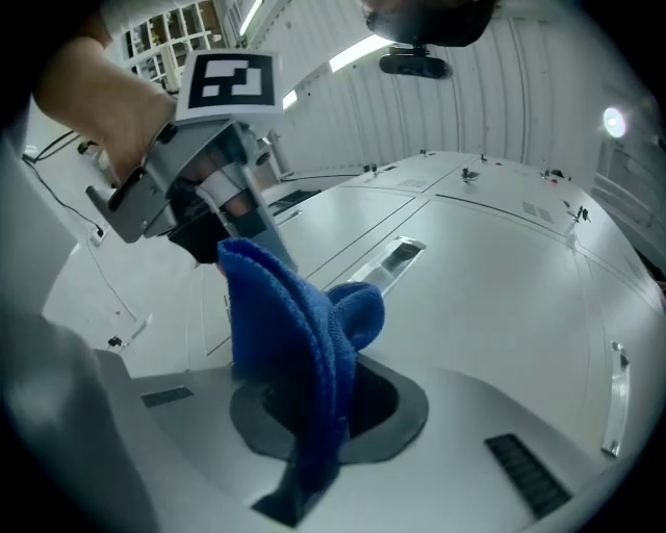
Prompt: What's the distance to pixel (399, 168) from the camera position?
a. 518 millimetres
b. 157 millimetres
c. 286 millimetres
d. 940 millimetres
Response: a.

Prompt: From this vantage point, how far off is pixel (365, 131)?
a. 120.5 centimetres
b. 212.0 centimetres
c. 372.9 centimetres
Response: b.

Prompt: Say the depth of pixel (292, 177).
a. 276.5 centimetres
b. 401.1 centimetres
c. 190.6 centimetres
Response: b.

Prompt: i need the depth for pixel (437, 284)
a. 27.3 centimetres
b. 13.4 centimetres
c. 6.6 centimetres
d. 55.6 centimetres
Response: b.

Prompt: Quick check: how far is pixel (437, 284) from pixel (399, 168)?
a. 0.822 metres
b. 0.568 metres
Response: b.

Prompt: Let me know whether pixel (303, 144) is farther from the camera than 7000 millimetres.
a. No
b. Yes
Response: a.

